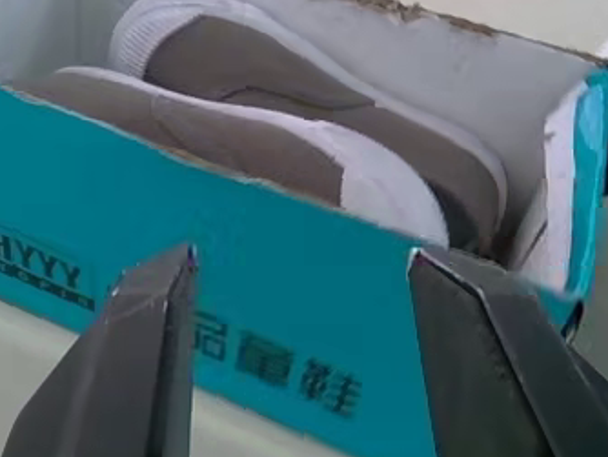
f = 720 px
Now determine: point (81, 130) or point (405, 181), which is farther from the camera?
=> point (405, 181)
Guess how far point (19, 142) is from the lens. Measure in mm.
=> 197 mm
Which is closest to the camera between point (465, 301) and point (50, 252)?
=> point (465, 301)
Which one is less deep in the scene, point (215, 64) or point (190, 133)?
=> point (190, 133)
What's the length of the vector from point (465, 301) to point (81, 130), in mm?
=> 134 mm
